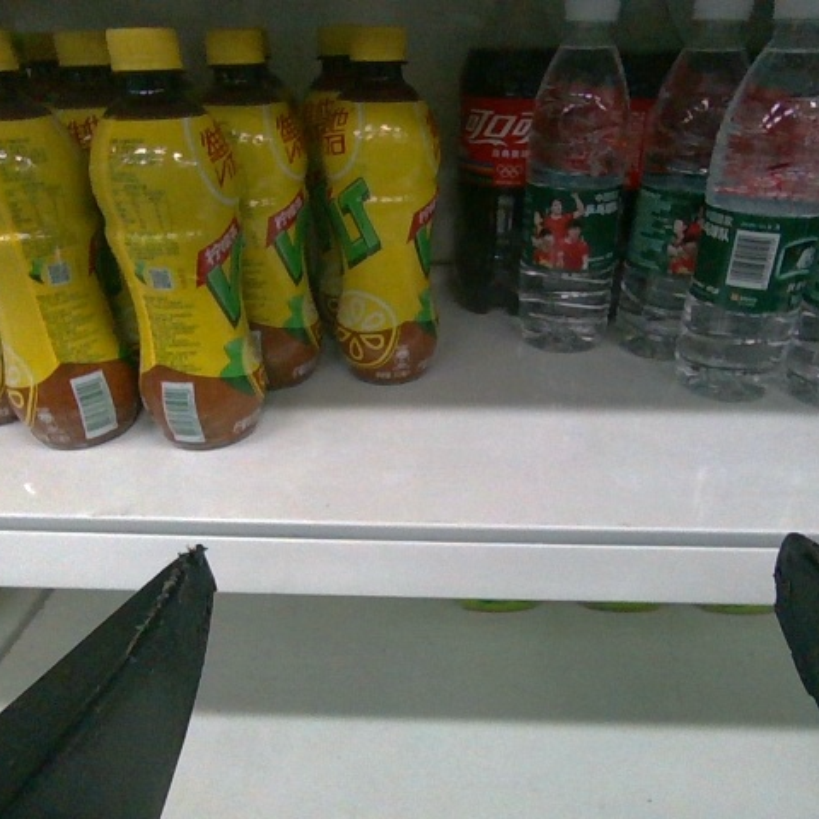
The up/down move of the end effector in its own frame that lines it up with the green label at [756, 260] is 0.043 meters down.
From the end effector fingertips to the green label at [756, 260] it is 0.343 meters.
